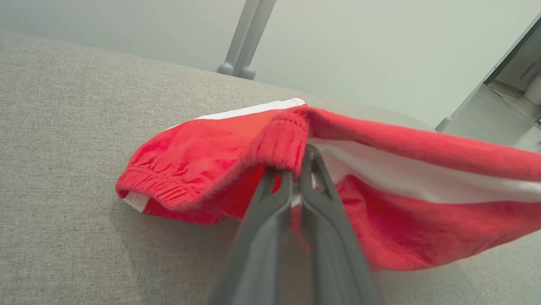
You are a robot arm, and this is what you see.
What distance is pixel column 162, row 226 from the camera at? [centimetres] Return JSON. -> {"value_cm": 22.2}
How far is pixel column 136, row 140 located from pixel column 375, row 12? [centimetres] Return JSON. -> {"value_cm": 72.1}
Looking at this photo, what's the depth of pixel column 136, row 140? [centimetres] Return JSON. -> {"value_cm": 26.8}
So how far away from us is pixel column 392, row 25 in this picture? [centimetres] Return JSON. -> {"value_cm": 80.3}
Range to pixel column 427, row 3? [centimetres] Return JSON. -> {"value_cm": 78.4}
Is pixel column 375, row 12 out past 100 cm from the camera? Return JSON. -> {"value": false}
